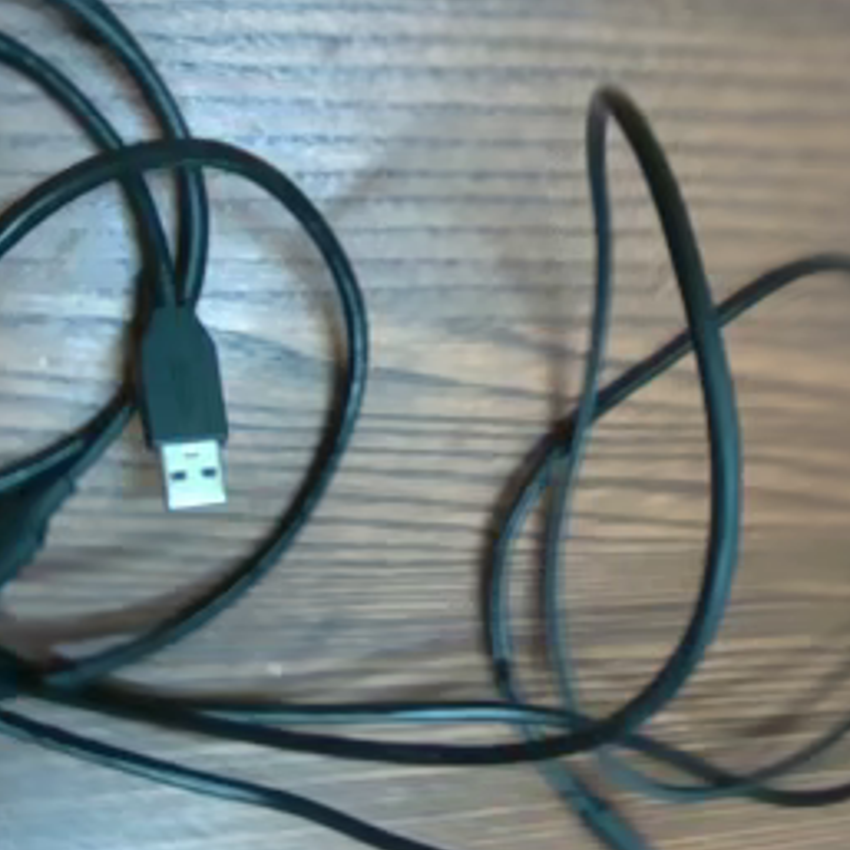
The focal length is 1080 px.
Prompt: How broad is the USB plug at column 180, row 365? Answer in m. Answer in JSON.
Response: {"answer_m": 0.017}

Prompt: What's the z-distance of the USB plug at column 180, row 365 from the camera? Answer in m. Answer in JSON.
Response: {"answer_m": 0.225}

